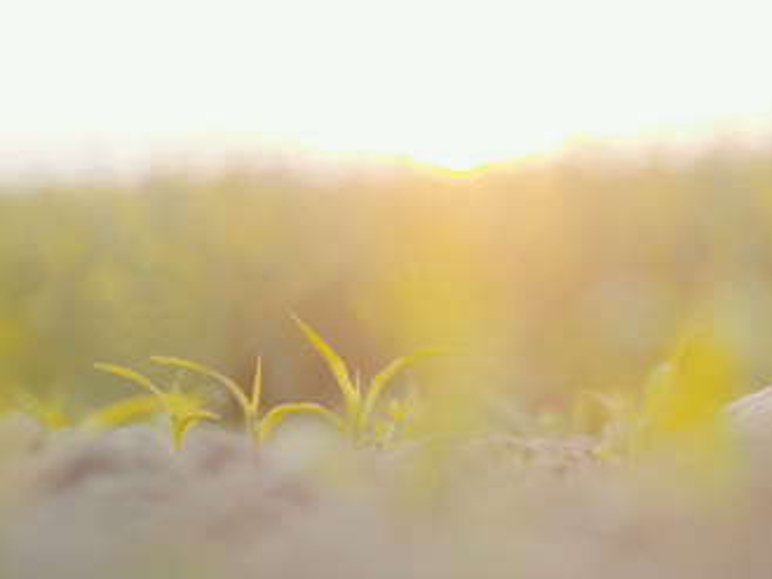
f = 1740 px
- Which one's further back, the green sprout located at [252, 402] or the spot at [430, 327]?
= green sprout located at [252, 402]
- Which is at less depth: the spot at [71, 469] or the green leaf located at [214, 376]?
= spot at [71, 469]
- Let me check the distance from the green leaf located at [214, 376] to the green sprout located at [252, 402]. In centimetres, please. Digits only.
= 7.2
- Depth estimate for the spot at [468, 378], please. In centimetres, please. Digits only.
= 89.3
